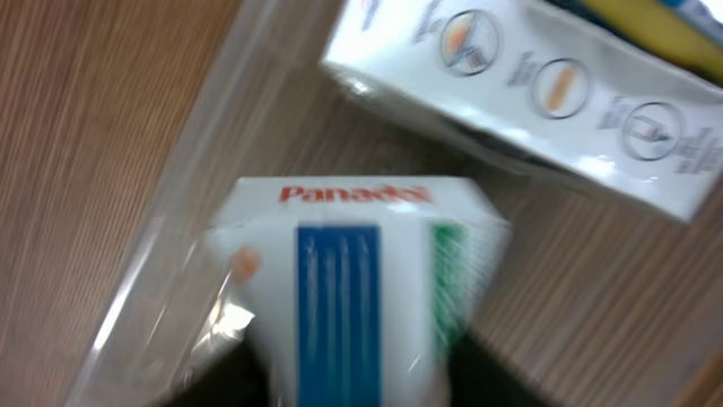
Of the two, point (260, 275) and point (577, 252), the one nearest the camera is point (260, 275).
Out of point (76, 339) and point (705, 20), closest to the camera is point (705, 20).
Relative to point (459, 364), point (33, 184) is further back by eleven centimetres.
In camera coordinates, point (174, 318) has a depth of twenty centimetres.
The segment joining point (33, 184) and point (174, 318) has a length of ten centimetres.
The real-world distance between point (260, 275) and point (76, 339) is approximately twenty-one centimetres.
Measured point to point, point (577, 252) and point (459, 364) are fifteen centimetres apart.
